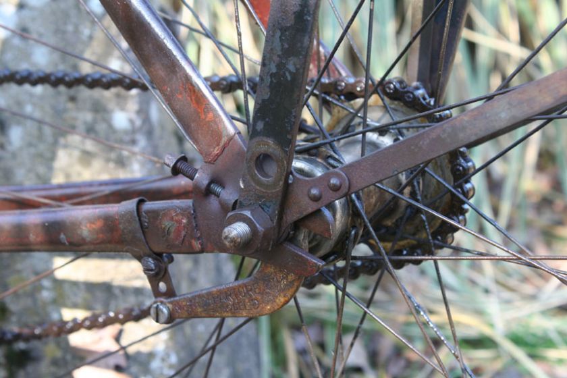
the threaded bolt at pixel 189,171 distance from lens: 17.4 in
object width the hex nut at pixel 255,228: 0.7 in
